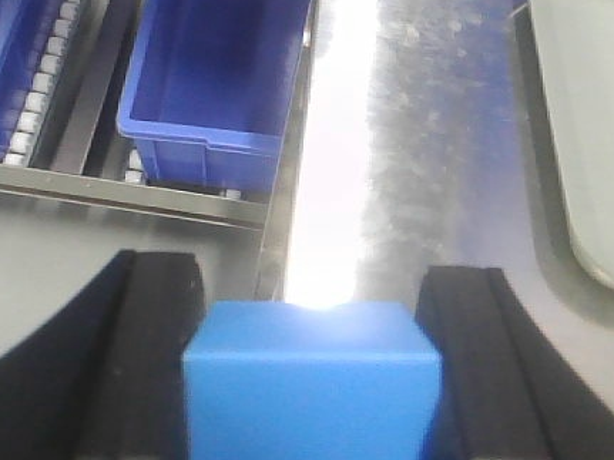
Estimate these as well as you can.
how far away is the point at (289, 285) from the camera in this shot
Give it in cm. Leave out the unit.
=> 29.9
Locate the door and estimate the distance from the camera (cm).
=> no door in this image
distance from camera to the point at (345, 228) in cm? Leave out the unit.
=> 31.7
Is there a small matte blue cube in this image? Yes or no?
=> yes
